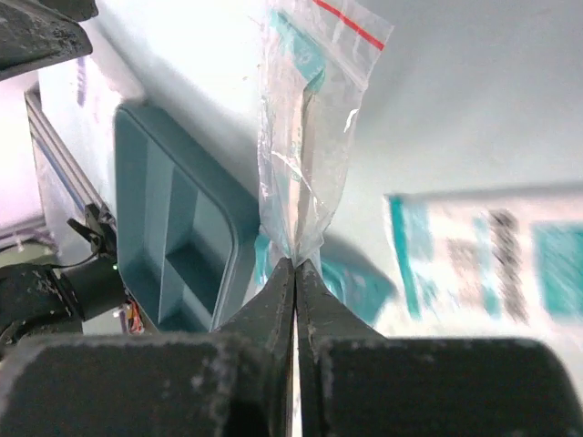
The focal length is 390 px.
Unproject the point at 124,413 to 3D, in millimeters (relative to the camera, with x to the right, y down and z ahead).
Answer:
(-13, 15, 30)

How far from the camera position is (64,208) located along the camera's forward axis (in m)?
0.603

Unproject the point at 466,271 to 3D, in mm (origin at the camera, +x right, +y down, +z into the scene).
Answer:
(73, 22, 162)

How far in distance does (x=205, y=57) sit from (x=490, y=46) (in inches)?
6.69

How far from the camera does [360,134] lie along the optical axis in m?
0.180

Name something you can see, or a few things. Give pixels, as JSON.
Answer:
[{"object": "clear zip bag", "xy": [309, 118]}]

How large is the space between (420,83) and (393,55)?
0.017 meters

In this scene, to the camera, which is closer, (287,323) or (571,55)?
(287,323)

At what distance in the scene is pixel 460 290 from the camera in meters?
0.167

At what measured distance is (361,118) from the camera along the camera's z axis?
0.177 metres

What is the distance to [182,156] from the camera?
0.260 meters

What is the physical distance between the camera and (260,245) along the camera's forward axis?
0.788 feet

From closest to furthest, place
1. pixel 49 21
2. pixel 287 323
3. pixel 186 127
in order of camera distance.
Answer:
1. pixel 287 323
2. pixel 49 21
3. pixel 186 127

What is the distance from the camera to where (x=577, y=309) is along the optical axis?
0.448 feet

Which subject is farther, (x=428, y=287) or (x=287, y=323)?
(x=428, y=287)

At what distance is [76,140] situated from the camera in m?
0.467

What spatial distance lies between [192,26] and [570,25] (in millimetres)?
203

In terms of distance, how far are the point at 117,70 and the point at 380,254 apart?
25.3cm
